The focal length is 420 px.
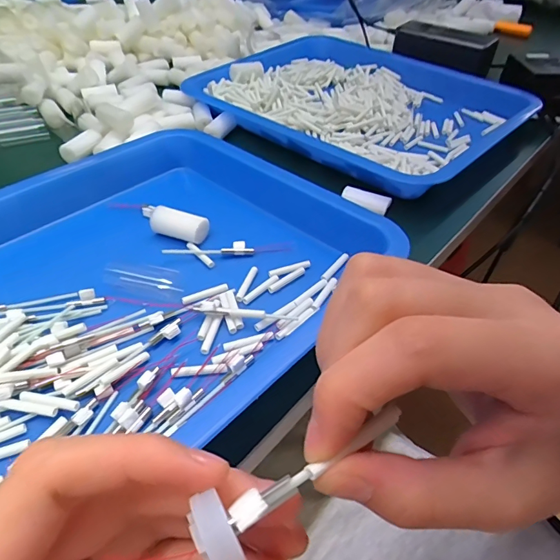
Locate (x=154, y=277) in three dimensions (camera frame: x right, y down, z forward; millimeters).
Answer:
(-85, -2, 288)

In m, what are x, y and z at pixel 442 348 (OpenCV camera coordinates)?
(0.038, 0.016, 0.099)

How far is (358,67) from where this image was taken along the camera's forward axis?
56.1 cm

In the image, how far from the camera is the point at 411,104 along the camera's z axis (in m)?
0.498

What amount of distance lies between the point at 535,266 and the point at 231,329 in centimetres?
36.4

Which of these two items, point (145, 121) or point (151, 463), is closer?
point (151, 463)

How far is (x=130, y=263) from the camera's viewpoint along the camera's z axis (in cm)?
29.8

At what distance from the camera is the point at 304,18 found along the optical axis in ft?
2.406

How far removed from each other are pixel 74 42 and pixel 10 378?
509mm

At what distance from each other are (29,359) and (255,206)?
0.650 ft

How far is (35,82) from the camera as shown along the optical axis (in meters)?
0.464

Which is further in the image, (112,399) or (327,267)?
(327,267)

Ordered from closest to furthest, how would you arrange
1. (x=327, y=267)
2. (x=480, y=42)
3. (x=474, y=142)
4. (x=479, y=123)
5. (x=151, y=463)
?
1. (x=151, y=463)
2. (x=327, y=267)
3. (x=474, y=142)
4. (x=479, y=123)
5. (x=480, y=42)

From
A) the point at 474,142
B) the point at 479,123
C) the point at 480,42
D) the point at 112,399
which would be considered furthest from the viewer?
the point at 480,42

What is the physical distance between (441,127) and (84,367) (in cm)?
41.9

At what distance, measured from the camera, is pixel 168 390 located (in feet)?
0.719

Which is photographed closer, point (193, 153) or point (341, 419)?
point (341, 419)

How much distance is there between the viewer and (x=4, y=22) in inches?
21.33

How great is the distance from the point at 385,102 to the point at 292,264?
0.301m

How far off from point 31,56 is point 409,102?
1.434 ft

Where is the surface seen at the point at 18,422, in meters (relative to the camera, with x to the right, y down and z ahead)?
(-0.130, 0.071, 0.210)

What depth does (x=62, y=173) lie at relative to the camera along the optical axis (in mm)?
363

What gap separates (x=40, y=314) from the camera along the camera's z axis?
0.259m
